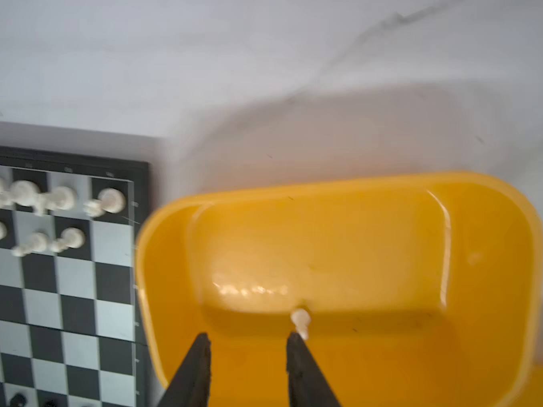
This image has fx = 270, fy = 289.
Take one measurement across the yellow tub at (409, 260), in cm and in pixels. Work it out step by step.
Actual size ≈ 24.5 cm
Opposite edges: (143, 317), (539, 295)
Apparent size = sqrt((539 - 143)^2 + (317 - 295)^2) = 397 px
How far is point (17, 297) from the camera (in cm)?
25.1
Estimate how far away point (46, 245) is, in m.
0.232
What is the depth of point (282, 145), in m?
0.216
